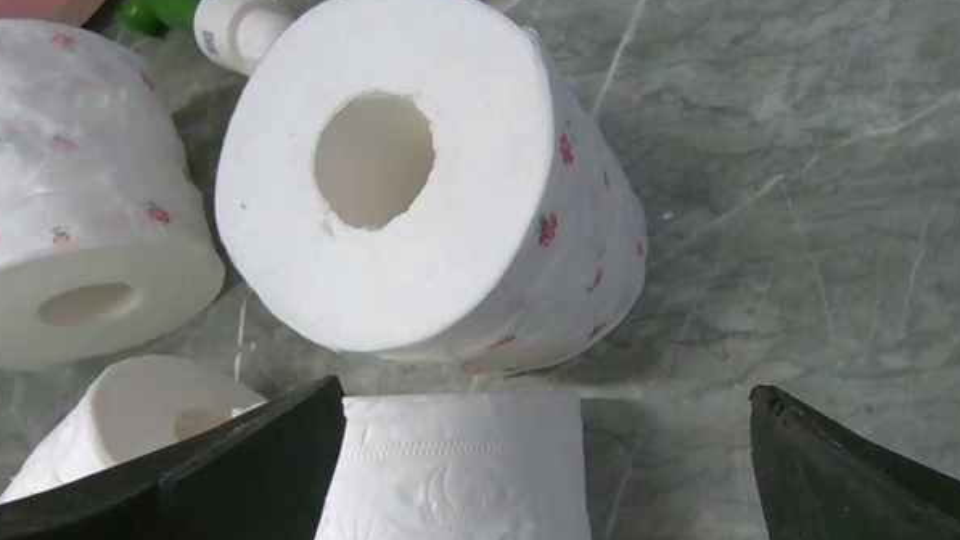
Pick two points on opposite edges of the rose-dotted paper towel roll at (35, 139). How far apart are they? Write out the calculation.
Physical size ≈ 15.1 cm
Edges: (8, 20), (85, 355)
Size in the image = √((85 − 8)² + (355 − 20)²) = 344 px
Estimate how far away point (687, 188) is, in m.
0.284
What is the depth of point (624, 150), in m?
0.295
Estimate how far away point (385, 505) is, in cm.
18.9
